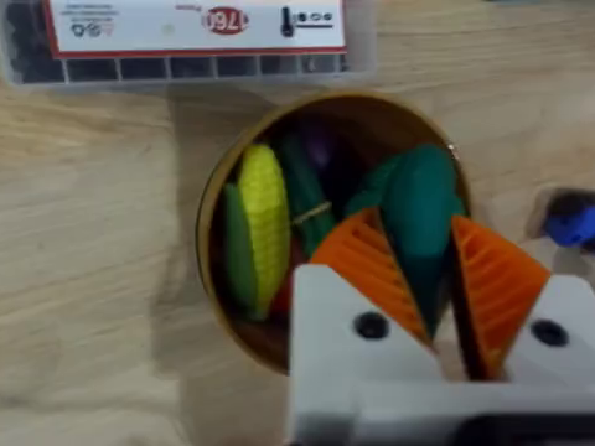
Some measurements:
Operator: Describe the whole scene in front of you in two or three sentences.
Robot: A round brown bowl holding colourful toy vegetables, including a yellow corn cob, sits on a light wooden surface. A white gripper with orange fingers reaches over it, around a dark green item. A clear compartment case with a white and red label lies at the top, and a small blue and black object is at the right edge.
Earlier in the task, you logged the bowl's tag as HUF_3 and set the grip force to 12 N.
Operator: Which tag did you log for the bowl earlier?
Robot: The bowl's tag was logged as HUF_3.
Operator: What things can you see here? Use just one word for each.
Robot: Gripper, bowl, corn, case, label, table
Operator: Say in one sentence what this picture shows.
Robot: A gripper with orange fingers is over a round bowl of toy vegetables, with a green item between its fingers.
Operator: Measured from the camera, is the small round orange bucket @ column 217, row 223 farther than the surface at column 210, row 113? (yes/no)
Robot: no
